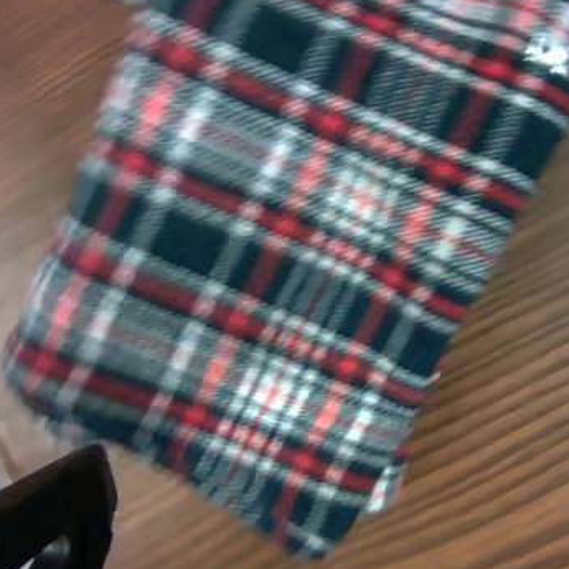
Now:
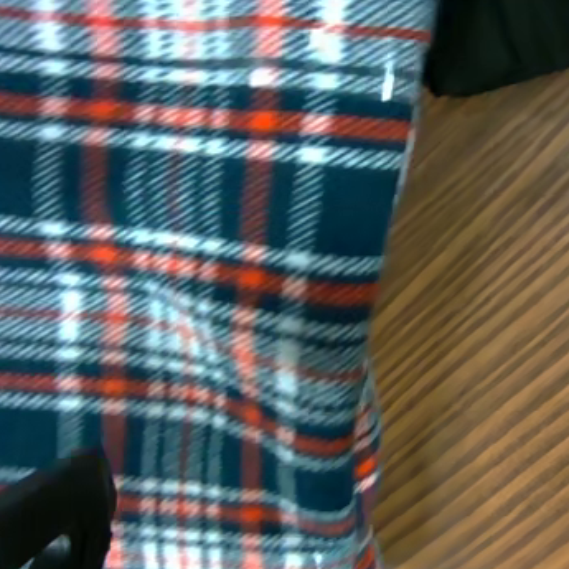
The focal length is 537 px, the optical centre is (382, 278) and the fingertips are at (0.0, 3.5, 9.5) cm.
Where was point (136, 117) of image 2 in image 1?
[402, 36]
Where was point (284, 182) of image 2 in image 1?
[494, 111]
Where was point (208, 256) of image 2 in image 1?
[415, 145]
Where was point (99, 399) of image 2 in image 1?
[268, 232]
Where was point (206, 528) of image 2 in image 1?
[307, 367]
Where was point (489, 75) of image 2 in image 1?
out of view
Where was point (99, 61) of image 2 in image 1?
out of view
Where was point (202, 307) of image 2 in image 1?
[396, 180]
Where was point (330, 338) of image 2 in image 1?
[492, 224]
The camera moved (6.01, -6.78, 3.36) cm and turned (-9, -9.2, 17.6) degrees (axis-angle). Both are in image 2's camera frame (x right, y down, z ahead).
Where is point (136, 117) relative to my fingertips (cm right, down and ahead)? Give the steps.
In image 1: (402, 36)
Lens distortion: small
With the camera's turn undone = (402, 36) rotated by (9, 9.2, -17.6) degrees = (398, -83)
Parallax in x = 398 − 136 = 262 px
Pixels from centre = 398 − 382 = 16 px
Depth = (focal length × move right − pixels from centre × move ahead) ÷ parallax = (537 × 6.01 − 16 × 3.36) ÷ 262 = (3227.37 − 53.76) ÷ 262 = 3173.61 ÷ 262 = 12.1 cm
Right of the camera = (x − centre x) × depth ÷ focal length = (136 − 382) × 12.1 ÷ 537 = -5.5 cm
Down from the camera = (y − centre y) × depth ÷ focal length = (117 − 278) × 12.1 ÷ 537 = -3.6 cm
Offset = (right, down, depth) − fingertips = (-5.5, -3.6, 12.1) − (0.0, 3.5, 9.5) = (-5.5, -7.1, 2.6) cm
Between the fingers? no
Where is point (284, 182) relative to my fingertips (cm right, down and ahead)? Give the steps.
In image 1: (494, 111)
Lens distortion: small
With the camera's turn undone = (494, 111) rotated by (9, 9.2, -17.6) degrees = (521, -39)
Parallax in x = 521 − 284 = 237 px
Pixels from centre = 521 − 382 = 139 px
Depth = (focal length × move right − pixels from centre × move ahead) ÷ parallax = (537 × 6.01 − 139 × 3.36) ÷ 237 = (3227.37 − 467.04) ÷ 237 = 2760.33 ÷ 237 = 11.6 cm
Right of the camera = (x − centre x) × depth ÷ focal length = (284 − 382) × 11.6 ÷ 537 = -2.1 cm
Down from the camera = (y − centre y) × depth ÷ focal length = (182 − 278) × 11.6 ÷ 537 = -2.1 cm
Offset = (right, down, depth) − fingertips = (-2.1, -2.1, 11.6) − (0.0, 3.5, 9.5) = (-2.1, -5.6, 2.1) cm
Between the fingers? no
